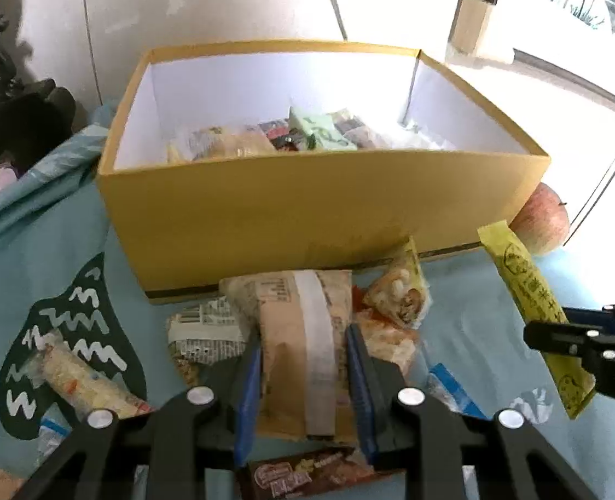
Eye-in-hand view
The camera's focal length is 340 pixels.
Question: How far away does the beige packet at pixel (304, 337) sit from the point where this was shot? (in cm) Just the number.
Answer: 11.0

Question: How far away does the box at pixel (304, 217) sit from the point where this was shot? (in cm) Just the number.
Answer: 20.0

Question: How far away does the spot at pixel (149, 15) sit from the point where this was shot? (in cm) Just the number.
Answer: 28.3

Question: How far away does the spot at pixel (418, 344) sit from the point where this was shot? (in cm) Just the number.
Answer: 23.5

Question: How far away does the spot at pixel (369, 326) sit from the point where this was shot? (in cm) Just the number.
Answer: 20.6

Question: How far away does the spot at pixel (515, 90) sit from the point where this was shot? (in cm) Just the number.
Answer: 46.4

